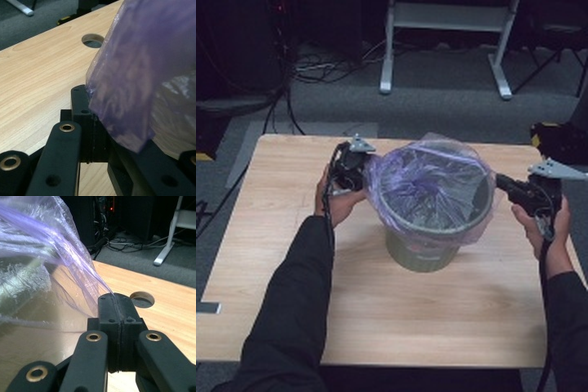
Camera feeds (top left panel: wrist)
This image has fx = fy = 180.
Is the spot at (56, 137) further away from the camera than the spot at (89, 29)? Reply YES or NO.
NO
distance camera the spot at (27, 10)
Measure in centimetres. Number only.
156.1
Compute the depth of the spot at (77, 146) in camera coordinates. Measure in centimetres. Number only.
6.3
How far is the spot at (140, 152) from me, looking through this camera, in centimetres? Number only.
6.3
